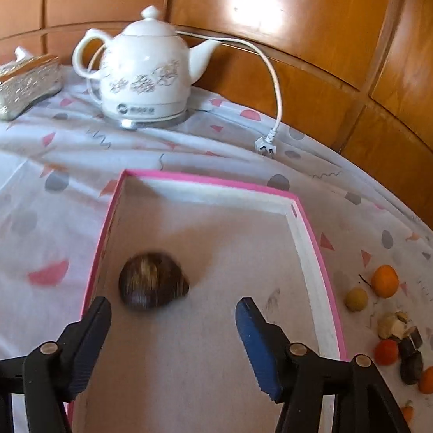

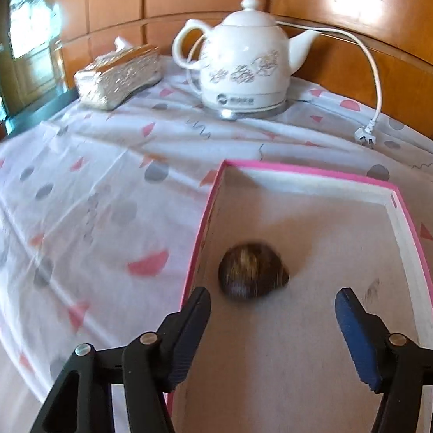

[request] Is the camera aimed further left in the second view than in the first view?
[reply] yes
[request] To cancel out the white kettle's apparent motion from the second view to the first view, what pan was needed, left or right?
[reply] left
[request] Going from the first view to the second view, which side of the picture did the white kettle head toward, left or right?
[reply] right
